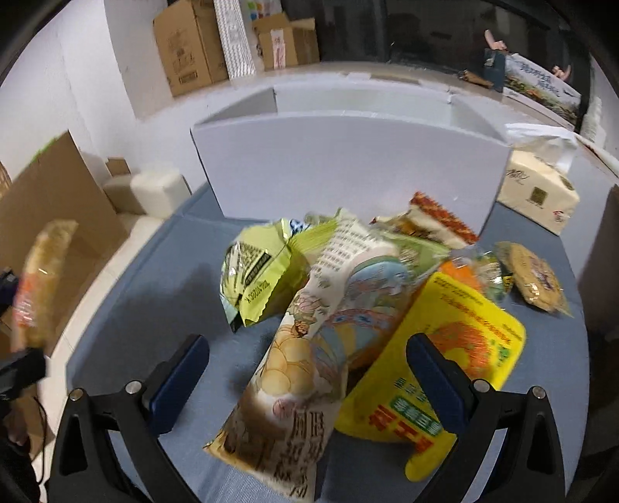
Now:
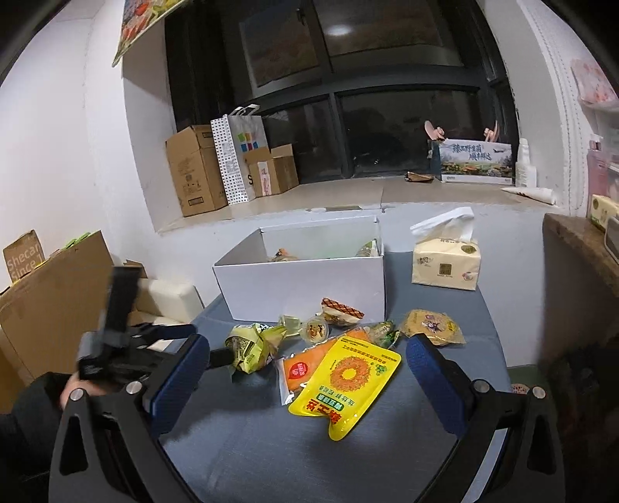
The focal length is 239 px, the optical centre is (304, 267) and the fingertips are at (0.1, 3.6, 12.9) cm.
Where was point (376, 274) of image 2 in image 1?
[494, 171]
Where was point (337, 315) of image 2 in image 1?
[431, 230]
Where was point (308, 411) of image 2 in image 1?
[373, 431]
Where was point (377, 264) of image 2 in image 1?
[499, 154]
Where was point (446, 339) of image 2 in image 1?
[556, 305]
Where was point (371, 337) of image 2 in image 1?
[478, 283]
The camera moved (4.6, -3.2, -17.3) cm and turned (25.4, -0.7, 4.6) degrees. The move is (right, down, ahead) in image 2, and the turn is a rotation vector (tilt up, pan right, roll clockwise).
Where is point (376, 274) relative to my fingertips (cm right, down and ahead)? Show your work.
In image 1: (494, 171)
Lens distortion: too large to triangulate
Depth by eye ~ 32.5 cm
Right of the camera ~ 10.1 cm
Down from the camera ~ 0.9 cm
Offset = (right, down, depth) - fingertips = (10.1, 0.9, 32.5) - (0.1, 3.6, 12.9) = (10.0, -2.7, 19.6) cm
Between the fingers? no
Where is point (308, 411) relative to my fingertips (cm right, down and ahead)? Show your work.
In image 1: (373, 431)
Lens distortion: large, but it has little effect on this depth
With the camera's turn undone = (373, 431) rotated by (-25.4, 0.7, -4.6) degrees = (448, 667)
Disparity in y = 667 - 411 = 256 px
Pixels from centre = 667 - 267 = 400 px
Depth = (focal length * move down - pixels from centre * move ahead) / disparity = (239 * (-3.2) - 400 * (-17.3)) / 256 = (-764.8 - (-6920)) / 256 = 6155.2 / 256 = 24.0 cm
Right of the camera ~ 0.5 cm
Down from the camera ~ 16.6 cm
Offset = (right, down, depth) - fingertips = (0.5, 16.6, 24.0) - (0.1, 3.6, 12.9) = (0.4, 13.0, 11.1) cm
Between the fingers? no
